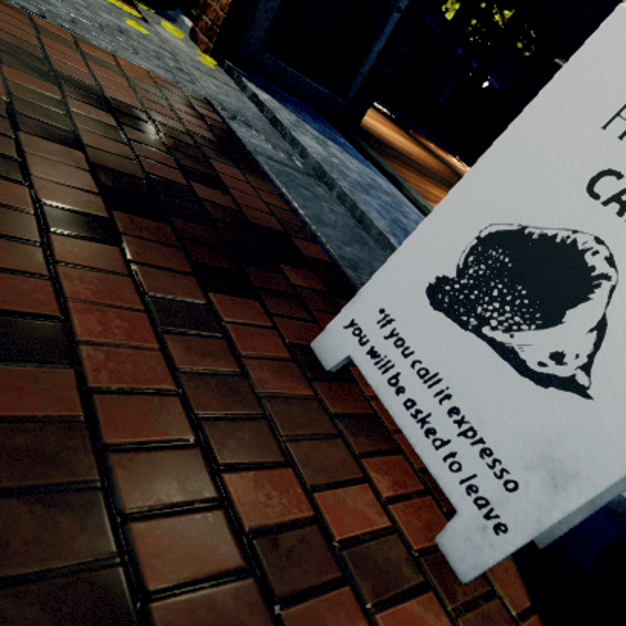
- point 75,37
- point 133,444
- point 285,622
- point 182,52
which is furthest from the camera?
point 182,52

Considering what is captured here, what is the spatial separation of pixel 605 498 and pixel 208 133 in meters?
2.35

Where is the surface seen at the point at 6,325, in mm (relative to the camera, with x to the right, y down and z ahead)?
(-574, 27, 922)

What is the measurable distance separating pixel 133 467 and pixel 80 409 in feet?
0.47

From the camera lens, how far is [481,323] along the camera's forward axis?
1097 mm

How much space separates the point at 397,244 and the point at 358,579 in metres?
1.98

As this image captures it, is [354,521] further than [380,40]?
No

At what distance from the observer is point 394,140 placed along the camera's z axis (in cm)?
716

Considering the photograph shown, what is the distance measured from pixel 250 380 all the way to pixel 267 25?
3.56m

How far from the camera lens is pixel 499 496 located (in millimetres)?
968

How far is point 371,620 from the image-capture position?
81cm

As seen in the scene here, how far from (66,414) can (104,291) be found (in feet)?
1.29

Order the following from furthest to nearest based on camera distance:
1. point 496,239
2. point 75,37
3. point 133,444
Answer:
point 75,37 > point 496,239 > point 133,444

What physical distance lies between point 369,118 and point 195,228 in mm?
6513

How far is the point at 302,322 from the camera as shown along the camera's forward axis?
1.55 meters

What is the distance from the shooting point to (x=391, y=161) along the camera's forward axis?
5.23 meters

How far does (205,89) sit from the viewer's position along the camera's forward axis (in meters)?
3.26

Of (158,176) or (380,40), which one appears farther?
(380,40)

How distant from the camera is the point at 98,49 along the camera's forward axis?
9.00 ft

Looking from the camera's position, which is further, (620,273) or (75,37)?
(75,37)

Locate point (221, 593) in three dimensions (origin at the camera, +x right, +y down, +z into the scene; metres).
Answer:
(-0.14, 0.43, 0.71)

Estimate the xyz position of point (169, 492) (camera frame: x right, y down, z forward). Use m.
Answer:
(-0.25, 0.31, 0.80)

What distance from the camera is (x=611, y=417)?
2.92ft
